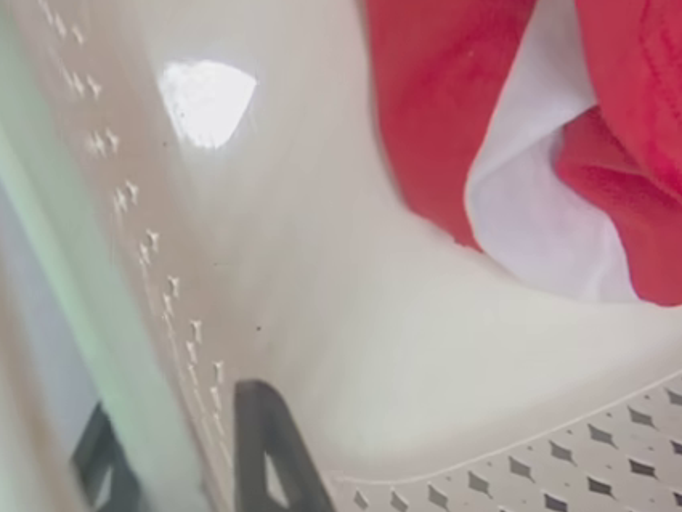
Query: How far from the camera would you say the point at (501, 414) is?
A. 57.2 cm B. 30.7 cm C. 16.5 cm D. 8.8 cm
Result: B
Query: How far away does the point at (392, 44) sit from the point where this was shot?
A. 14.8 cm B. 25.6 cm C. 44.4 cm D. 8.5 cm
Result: B
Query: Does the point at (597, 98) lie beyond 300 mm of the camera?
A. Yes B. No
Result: B
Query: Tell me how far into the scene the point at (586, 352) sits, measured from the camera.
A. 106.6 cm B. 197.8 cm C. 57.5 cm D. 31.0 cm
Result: D
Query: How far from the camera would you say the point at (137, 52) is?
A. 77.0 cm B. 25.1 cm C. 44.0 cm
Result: B
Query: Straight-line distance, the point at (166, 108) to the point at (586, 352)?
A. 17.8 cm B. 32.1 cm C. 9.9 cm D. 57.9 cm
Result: A
